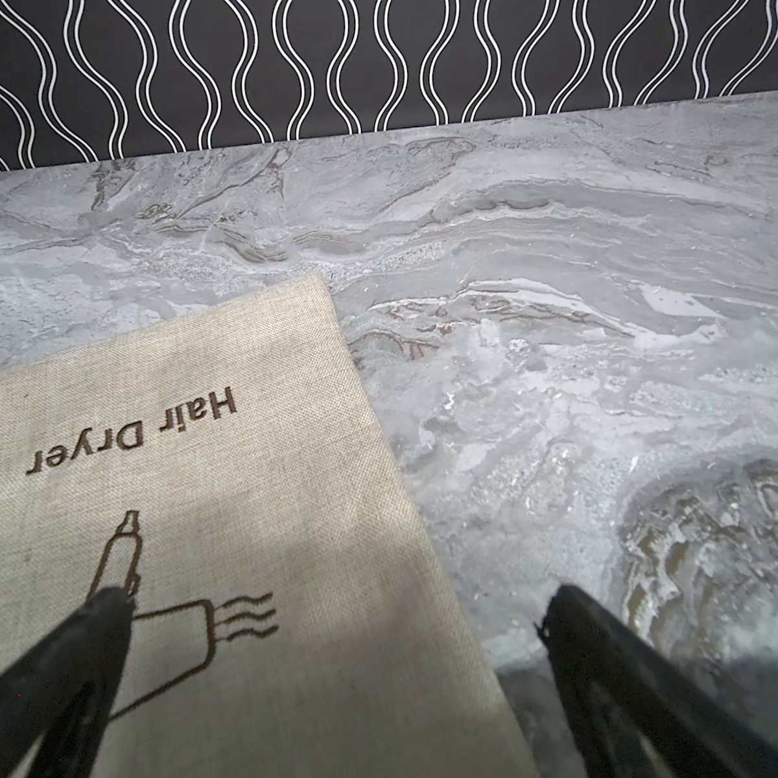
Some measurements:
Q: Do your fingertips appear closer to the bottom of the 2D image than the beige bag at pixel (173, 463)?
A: yep
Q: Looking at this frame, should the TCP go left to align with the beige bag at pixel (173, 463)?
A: yep
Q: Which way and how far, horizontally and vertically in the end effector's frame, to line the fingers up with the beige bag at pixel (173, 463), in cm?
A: 7 left and 3 down
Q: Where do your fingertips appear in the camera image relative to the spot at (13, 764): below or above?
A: above
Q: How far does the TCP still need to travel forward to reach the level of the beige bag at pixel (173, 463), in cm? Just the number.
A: 9
